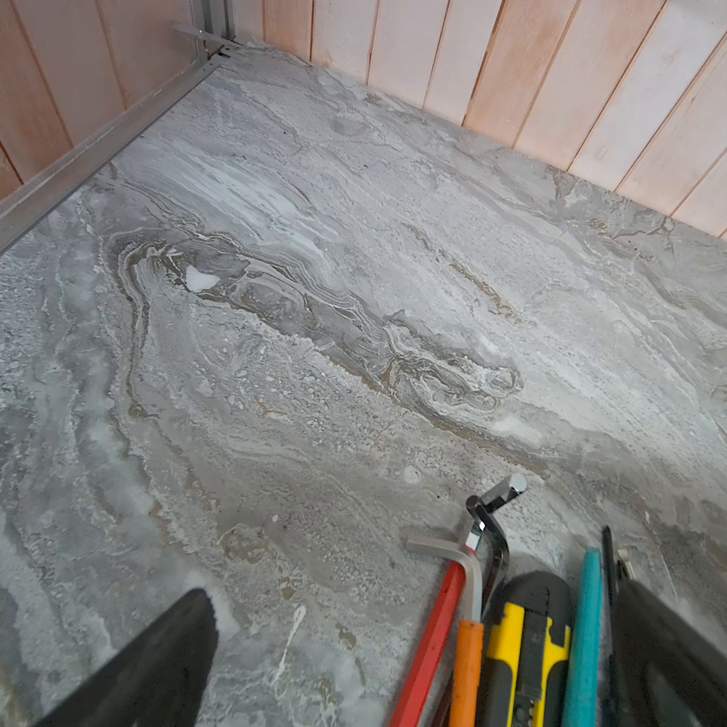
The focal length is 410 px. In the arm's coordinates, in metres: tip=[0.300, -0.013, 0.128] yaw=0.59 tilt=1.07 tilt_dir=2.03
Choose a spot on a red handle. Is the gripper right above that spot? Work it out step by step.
Red handle: pixel (414, 695)
Spot straight below the gripper: (346, 640)
Gap right in the image: about 0.031 m
Gap up in the image: about -0.020 m
Image right, in the arm's axes = (cos(yaw), sin(yaw)) = (cos(0.59), sin(0.59)) = (0.831, 0.556)
Image up, in the arm's axes = (-sin(yaw), cos(yaw)) = (-0.556, 0.831)
Move = gap right * image right + gap up * image up = 0.031 * (0.831, 0.556) + (-0.020) * (-0.556, 0.831) = (0.037, 0.001) m
Target = tip + move = (0.300, -0.013) + (0.037, 0.001) = (0.337, -0.012) m
Distance to move = sqrt(0.037^2 + 0.001^2) = 0.037 m
Lined up (within 0.02 m)? 0.037 >= 0.02, so no
